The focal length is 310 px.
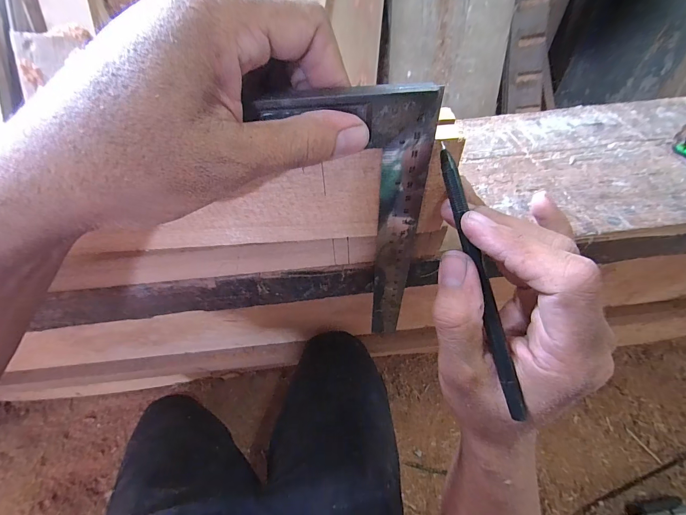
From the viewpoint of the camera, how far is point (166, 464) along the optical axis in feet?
1.664

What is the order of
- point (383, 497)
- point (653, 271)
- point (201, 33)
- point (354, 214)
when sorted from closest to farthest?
point (201, 33), point (354, 214), point (383, 497), point (653, 271)

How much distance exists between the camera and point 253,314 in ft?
1.799

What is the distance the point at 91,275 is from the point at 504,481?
0.317m

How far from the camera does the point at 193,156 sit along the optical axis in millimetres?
116

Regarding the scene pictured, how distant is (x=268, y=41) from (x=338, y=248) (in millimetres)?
136

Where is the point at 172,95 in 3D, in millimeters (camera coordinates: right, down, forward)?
(-57, -54, 105)

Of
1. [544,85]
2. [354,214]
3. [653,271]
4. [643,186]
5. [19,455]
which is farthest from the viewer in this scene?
[544,85]

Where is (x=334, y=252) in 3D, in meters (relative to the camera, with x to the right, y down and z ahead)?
(-0.006, -0.003, 0.235)

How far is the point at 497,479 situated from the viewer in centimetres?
20.5

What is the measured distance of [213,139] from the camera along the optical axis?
0.118m

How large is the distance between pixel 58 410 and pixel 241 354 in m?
0.539

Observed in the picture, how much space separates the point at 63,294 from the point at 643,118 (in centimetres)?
59.6

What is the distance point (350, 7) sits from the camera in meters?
0.701

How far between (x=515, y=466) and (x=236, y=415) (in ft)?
2.411

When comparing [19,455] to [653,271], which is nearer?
[653,271]

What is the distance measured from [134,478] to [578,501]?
0.896 m

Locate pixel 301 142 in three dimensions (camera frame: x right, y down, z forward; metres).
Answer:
(-0.018, -0.049, 0.133)

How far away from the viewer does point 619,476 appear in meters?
0.726

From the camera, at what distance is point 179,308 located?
266 millimetres

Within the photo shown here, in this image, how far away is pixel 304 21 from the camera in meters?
0.125

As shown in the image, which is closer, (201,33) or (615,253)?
(201,33)

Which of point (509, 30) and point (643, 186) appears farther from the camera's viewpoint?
point (509, 30)
